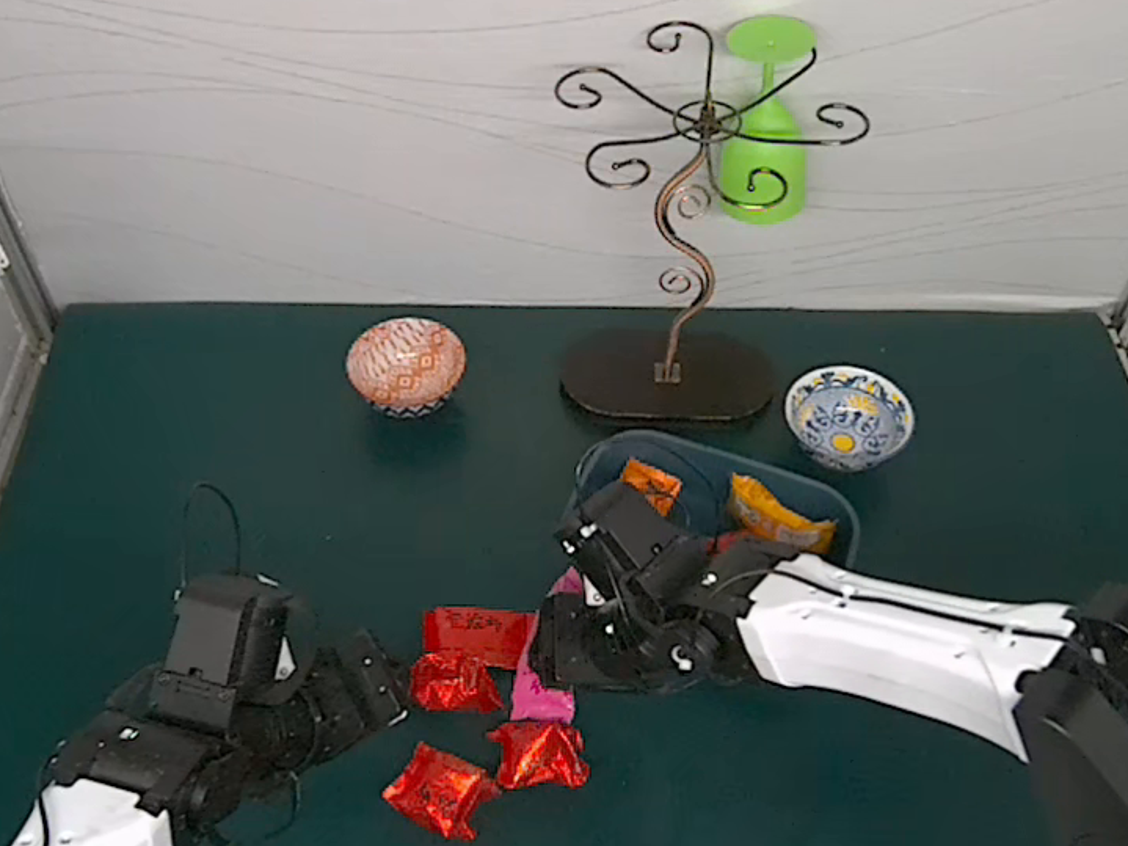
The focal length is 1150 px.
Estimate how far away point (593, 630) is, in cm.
80.8
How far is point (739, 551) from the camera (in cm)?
70.3
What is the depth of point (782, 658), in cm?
64.2
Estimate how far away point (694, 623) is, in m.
0.667
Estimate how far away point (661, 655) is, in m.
0.694
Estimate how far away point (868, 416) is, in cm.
113.2
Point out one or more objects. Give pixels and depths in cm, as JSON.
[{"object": "blue yellow patterned small bowl", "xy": [858, 418], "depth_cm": 113.5}, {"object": "orange and blue patterned bowl", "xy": [405, 364], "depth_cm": 117.7}, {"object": "copper mug tree stand", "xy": [665, 375], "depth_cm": 117.1}]
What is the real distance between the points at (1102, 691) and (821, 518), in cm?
45.5
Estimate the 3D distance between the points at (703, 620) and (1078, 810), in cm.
22.2
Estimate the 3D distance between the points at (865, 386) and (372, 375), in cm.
49.3
